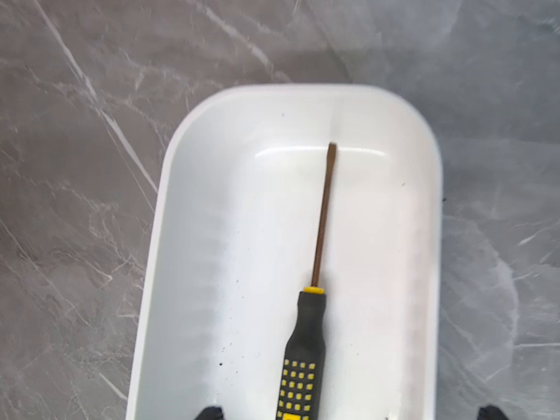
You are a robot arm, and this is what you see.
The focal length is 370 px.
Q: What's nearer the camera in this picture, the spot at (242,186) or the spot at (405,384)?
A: The spot at (405,384).
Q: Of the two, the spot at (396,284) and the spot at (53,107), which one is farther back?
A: The spot at (53,107).
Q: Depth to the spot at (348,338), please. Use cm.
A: Around 25.0 cm.
